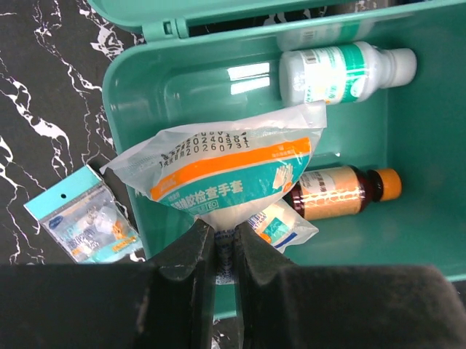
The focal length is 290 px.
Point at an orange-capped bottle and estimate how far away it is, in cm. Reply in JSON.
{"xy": [336, 192], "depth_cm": 23.3}
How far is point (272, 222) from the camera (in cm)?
14.5
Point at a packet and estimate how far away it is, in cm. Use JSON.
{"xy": [78, 212], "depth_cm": 27.1}
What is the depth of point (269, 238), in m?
0.148
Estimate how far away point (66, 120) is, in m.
0.255
